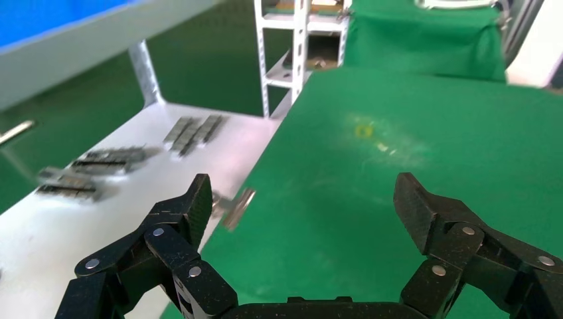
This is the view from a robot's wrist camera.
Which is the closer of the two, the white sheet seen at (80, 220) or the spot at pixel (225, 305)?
spot at pixel (225, 305)
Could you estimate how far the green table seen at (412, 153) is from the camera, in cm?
50.2
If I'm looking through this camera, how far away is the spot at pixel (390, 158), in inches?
19.4
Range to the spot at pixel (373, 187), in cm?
44.1
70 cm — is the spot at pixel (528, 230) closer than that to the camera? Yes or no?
Yes.
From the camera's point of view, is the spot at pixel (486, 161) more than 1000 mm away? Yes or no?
No.
